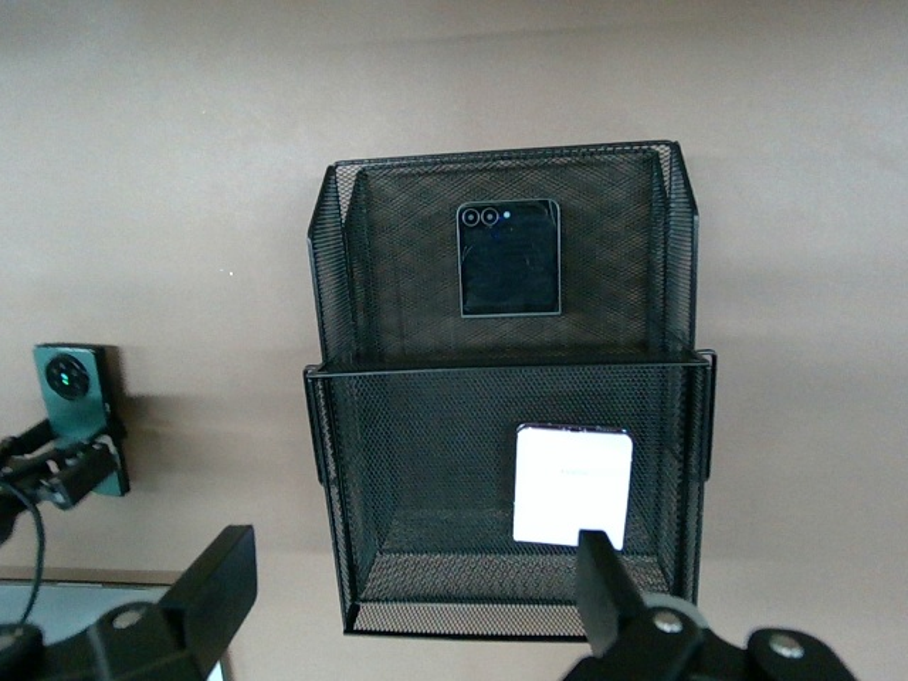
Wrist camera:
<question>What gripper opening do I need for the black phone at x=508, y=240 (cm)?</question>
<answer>Around 7.1 cm.</answer>
